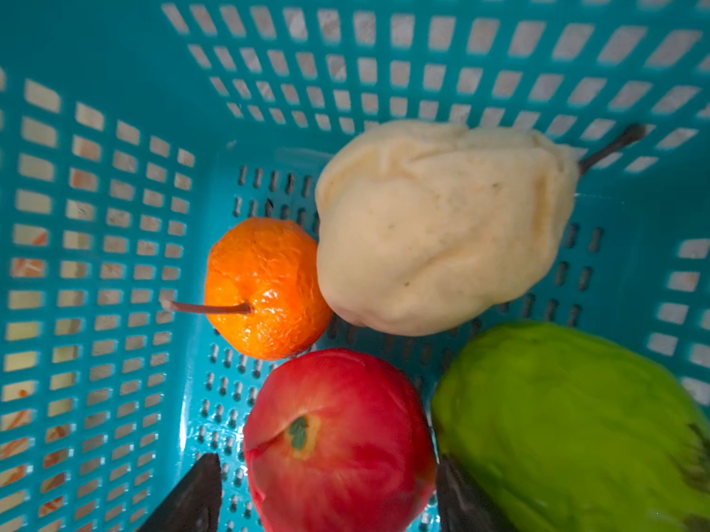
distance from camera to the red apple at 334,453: 8.6 cm
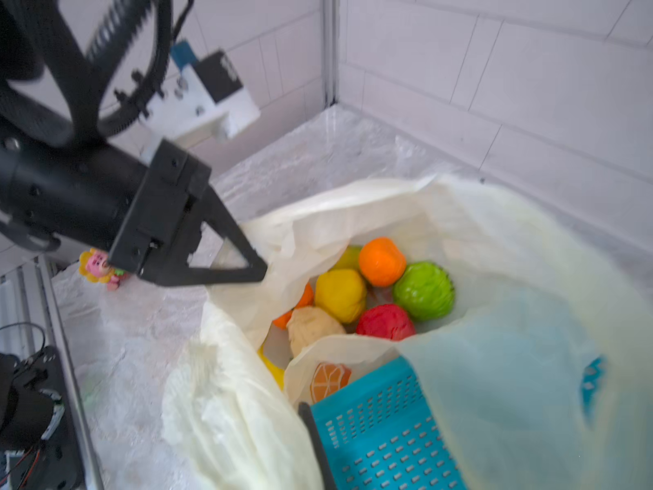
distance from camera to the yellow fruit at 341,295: 27.3 cm
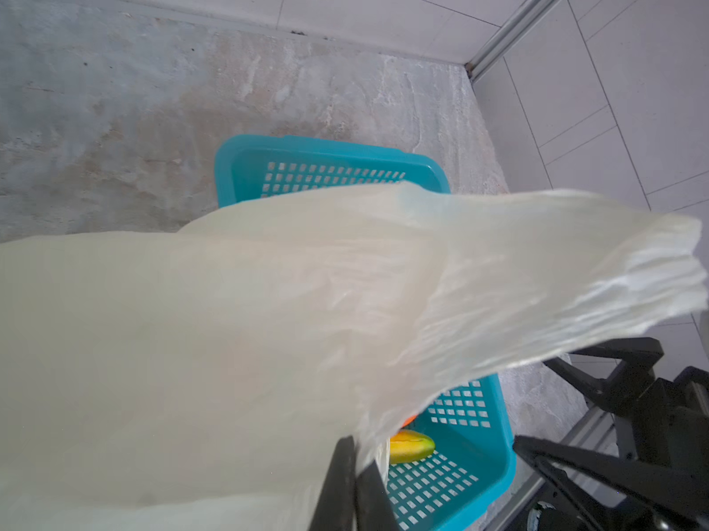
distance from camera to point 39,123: 26.7 cm
